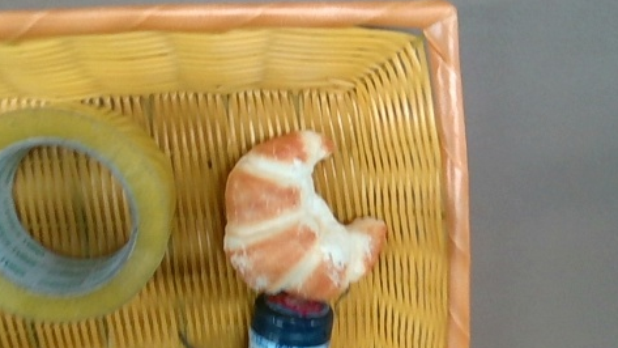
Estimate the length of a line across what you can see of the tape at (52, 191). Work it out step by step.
Physical size ≈ 10.8 cm
Edge pixels: (52, 107), (52, 319)
Apparent size = 319 − 107 = 212 px
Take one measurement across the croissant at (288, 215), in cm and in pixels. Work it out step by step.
Physical size ≈ 9.4 cm
Edge pixels: (248, 152), (340, 294)
Apparent size = √((340 − 248)² + (294 − 152)²) = 169 px
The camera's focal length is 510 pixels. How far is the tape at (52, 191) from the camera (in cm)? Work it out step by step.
Depth = focal length × physical size / apparent size = 510 × 10.8 / 212 = 26.0 cm
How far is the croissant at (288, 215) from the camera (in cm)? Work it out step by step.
Depth = focal length × physical size / apparent size = 510 × 9.4 / 169 = 28.4 cm
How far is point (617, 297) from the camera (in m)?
0.35
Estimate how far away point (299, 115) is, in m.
0.30
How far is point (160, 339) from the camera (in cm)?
32.0
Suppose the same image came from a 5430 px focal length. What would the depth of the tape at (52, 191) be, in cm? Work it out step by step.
Depth = focal length × physical size / apparent size = 5430 × 10.8 / 212 = 276.6 cm
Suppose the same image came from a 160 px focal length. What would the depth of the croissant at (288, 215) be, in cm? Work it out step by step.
Depth = focal length × physical size / apparent size = 160 × 9.4 / 169 = 8.9 cm
